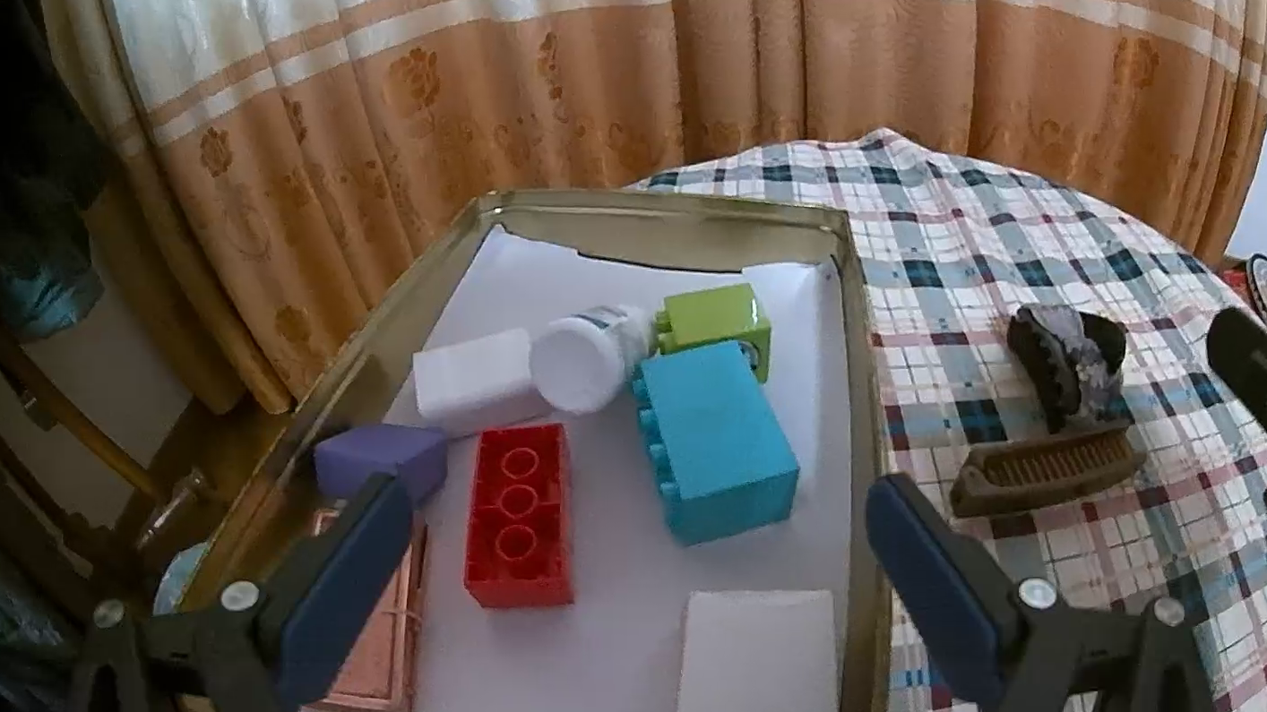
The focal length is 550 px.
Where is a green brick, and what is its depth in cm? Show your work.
Position in the image: (726, 318)
Edges: (662, 306), (770, 337)
Size in pixels = √((770 - 662)² + (337 - 306)²) = 112 px
Physical size ≈ 4.5 cm
Distance = focal length · physical size / size in pixels = 550 · 4.5 / 112 = 22.1 cm
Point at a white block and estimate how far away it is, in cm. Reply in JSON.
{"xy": [475, 380], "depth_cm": 21.1}
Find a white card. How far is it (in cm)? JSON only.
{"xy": [755, 704], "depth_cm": 10.7}
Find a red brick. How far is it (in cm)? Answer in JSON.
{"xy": [519, 515], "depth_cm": 16.1}
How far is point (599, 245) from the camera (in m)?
0.298
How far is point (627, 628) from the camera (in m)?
0.151
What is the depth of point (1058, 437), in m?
0.171
